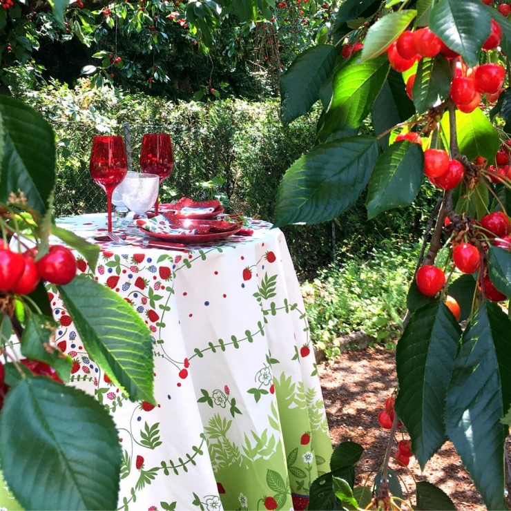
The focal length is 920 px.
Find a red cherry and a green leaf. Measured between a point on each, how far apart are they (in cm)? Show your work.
Red cherry: at (27, 276), depth: about 50.4 cm
Green leaf: at (482, 400), depth: about 59.3 cm
Difference in the image plane: about 28.3 cm
Depth difference = 59.3 - 50.4 = 8.9 cm
Total distance = sqrt(difference in the image plane^2 + depth difference^2) = sqrt(28.3^2 + 8.9^2) = 29.7 cm
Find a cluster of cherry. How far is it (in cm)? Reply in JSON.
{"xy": [387, 425], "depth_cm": 78.9}
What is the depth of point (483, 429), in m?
0.59
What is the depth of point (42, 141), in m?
0.54
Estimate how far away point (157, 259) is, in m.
1.01
